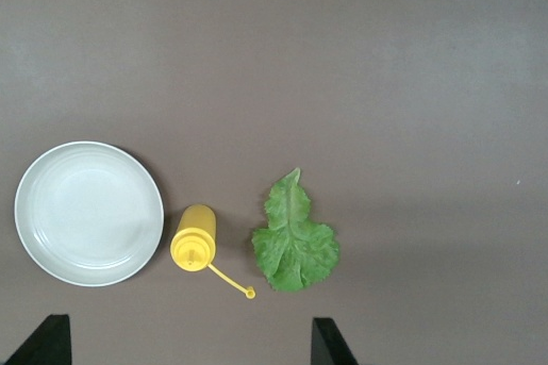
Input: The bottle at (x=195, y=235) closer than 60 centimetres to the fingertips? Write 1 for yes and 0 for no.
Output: 1
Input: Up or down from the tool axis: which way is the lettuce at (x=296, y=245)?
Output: Down.
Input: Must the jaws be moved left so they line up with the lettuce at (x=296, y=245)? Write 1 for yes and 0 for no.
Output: 0
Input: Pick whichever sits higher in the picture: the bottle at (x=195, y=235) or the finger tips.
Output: The bottle at (x=195, y=235).
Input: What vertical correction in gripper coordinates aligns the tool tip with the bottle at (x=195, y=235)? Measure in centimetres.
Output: Down 3.2 centimetres.
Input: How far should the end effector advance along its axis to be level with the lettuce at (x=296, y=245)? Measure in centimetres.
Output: 39.6 centimetres.
